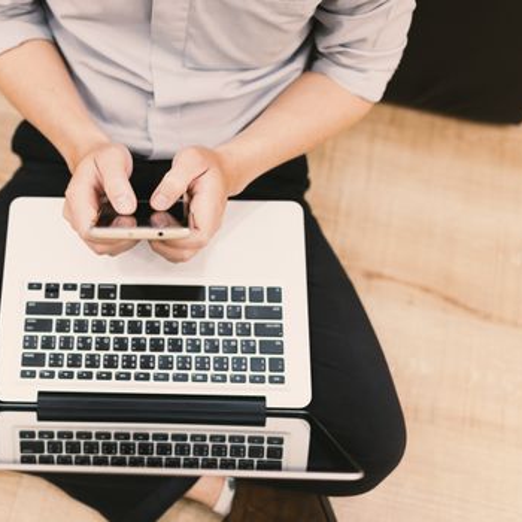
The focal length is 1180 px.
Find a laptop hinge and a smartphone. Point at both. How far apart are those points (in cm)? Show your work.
Laptop hinge: at (151, 407), depth ~ 112.4 cm
Smartphone: at (142, 222), depth ~ 112.3 cm
Gap across the image ~ 17.6 cm
Depth gap = 112.4 - 112.3 = 0.1 cm
Straight-line distance = sqrt(gap across the image**2 + depth gap**2) = sqrt(17.6**2 + 0.1**2) = 17.6 cm
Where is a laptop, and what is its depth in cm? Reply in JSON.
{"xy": [154, 355], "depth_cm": 112.6}
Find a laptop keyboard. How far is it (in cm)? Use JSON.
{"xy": [152, 333], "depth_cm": 113.1}
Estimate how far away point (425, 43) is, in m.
1.38
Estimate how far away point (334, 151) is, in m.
1.51
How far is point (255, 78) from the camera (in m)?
1.18
